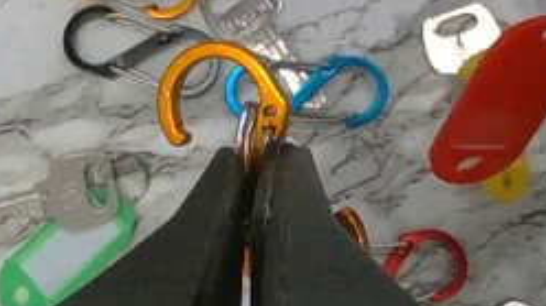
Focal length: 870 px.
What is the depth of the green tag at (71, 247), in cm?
25.7
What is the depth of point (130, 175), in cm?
27.3
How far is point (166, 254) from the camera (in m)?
0.09
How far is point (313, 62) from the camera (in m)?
0.28
